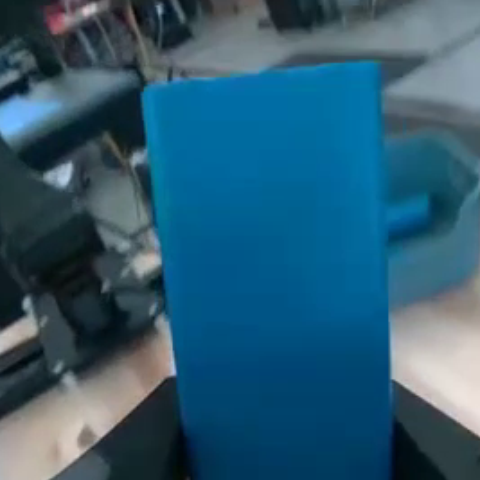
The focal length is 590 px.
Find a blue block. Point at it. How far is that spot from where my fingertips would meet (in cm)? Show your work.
Where the fingertips would meet: pixel (265, 408), depth: about 10.9 cm
Blue block: pixel (270, 177), depth: about 7.9 cm
Forward = object depth - fingertip depth = 7.9 - 10.9 = -3.0 cm
Right of the fingertips: about -0.2 cm
Down from the fingertips: about -3.6 cm
Straight-line distance = sqrt(forward^2 + right^2 + down^2) = sqrt((-3.0)^2 + (-0.2)^2 + (-3.6)^2) = 4.7 cm
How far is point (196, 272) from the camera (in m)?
0.08
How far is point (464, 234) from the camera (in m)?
0.43
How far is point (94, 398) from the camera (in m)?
0.54
